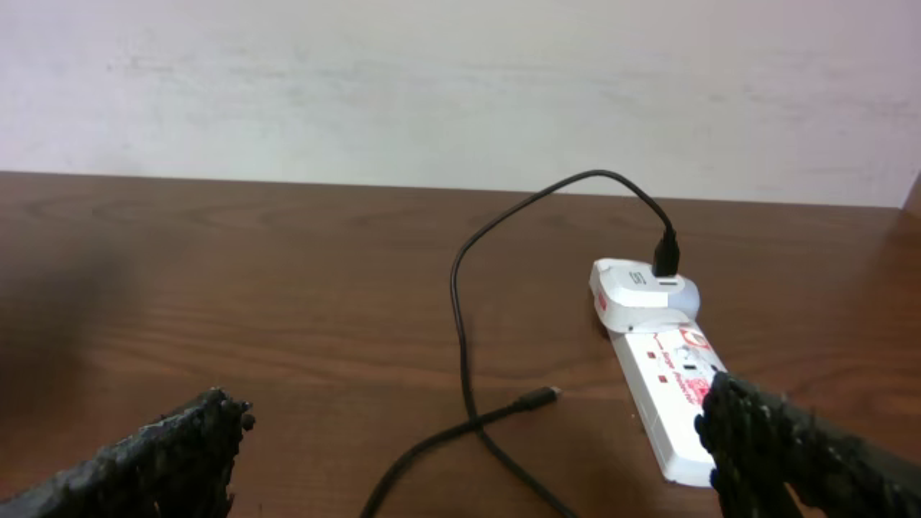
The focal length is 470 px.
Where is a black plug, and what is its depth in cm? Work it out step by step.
Location: (667, 256)
Opposite edges: (663, 276), (671, 229)
Size in pixels = √((671 − 663)² + (276 − 229)²) = 48 px
Real size ≈ 3.4 cm
Depth = focal length × real size ÷ size in pixels = 470 × 3.4 ÷ 48 = 33.3 cm
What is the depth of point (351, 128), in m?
0.579
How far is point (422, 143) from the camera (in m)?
0.586
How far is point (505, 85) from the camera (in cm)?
54.9
